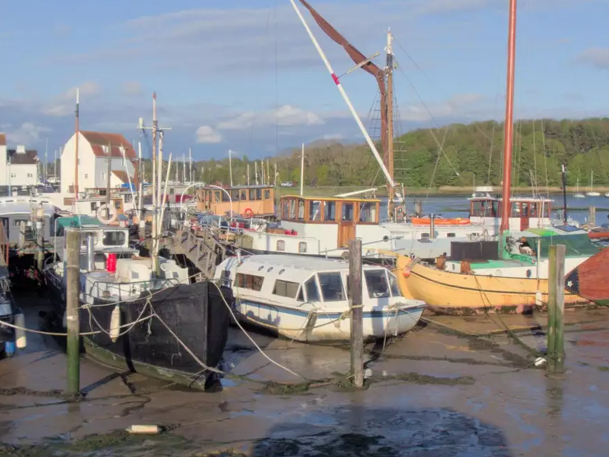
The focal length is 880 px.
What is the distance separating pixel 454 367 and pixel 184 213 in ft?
95.5

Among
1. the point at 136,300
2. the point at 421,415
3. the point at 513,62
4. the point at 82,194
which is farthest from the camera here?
the point at 82,194

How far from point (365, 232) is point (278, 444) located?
2015 cm

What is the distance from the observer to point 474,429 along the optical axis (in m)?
15.1

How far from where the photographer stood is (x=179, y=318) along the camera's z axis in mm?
17605

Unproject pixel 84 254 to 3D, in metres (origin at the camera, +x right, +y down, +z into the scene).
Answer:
(-6.43, 0.76, 25.65)

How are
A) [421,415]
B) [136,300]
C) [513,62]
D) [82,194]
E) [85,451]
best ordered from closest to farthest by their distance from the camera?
1. [85,451]
2. [421,415]
3. [136,300]
4. [513,62]
5. [82,194]

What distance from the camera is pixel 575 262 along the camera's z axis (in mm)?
29839

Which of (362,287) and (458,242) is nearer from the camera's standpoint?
(362,287)

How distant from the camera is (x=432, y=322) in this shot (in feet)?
86.8

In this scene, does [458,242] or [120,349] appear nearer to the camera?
[120,349]

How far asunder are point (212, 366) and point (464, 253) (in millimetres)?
15327

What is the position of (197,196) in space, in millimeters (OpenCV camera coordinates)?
(-7364, -2220, 60480)

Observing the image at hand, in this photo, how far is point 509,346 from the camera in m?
22.9

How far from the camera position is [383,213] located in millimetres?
73046

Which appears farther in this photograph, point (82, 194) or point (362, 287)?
point (82, 194)

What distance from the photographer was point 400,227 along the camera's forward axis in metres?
35.4

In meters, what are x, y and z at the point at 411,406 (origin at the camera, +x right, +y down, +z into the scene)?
(1.99, 3.32, 16.52)

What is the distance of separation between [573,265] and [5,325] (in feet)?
62.5

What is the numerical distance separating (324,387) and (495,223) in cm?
2256

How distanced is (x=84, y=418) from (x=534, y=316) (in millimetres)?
16619

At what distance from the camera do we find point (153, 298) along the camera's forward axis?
18.1 m

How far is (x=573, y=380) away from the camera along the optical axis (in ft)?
62.3
